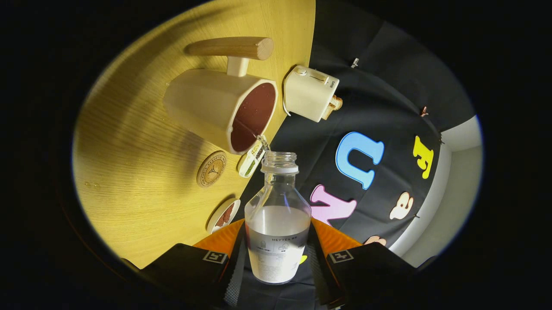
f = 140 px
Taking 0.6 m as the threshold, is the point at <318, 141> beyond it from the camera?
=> Yes.
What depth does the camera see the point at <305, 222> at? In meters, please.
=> ~0.105 m.
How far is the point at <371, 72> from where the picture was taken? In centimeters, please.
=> ~66.5 cm.
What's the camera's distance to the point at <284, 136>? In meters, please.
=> ~0.758 m.
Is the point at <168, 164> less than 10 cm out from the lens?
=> No.
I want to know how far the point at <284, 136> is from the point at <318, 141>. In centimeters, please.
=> ~19.0 cm.
